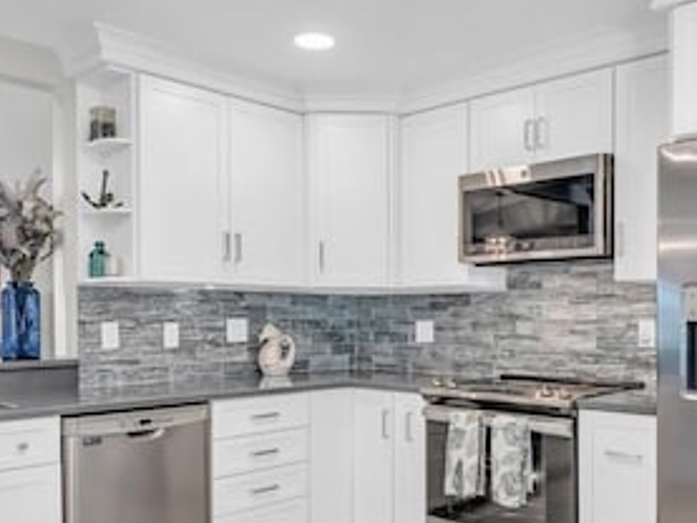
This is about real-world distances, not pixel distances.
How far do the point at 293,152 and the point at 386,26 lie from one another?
1013mm

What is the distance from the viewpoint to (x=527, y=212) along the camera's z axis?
3.29 meters

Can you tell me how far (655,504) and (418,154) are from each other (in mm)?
2097

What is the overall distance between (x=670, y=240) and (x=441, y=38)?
55.5 inches

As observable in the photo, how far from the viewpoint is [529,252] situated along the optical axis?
3.24 metres

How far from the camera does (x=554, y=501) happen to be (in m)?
2.80

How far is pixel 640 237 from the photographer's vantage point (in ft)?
9.73

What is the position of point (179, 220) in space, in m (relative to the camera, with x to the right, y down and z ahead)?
(-0.74, -0.17, 3.42)

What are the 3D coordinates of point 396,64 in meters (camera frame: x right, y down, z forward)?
(0.24, -0.92, 3.56)

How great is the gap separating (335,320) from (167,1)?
6.81ft

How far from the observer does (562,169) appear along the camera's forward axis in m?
3.15

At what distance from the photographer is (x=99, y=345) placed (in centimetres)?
347

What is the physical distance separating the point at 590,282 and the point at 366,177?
4.20ft

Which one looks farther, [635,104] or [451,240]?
[451,240]

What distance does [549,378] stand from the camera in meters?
3.42

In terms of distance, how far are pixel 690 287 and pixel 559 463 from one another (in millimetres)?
916

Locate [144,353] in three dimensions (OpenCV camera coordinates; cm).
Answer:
(-96, 45, 362)

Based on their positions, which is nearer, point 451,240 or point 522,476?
point 522,476

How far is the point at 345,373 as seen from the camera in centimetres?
433

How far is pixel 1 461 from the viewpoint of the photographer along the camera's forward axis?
262 cm
